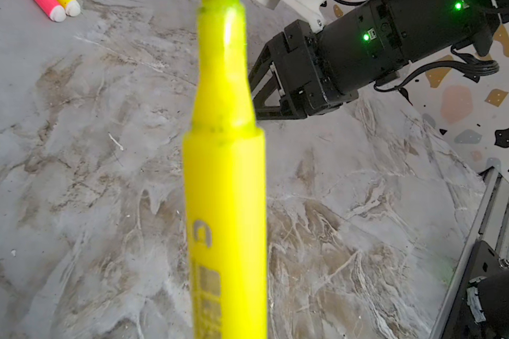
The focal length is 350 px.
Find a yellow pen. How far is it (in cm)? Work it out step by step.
Location: (224, 141)
Edges: (186, 208), (265, 206)
Size in pixels = √((265 - 186)² + (208 - 206)²) = 79 px
True size ≈ 1.4 cm
Depth = focal length · true size / size in pixels = 350 · 1.4 / 79 = 6.2 cm
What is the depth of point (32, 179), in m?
0.251
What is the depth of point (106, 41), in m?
0.355
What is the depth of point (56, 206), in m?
0.250
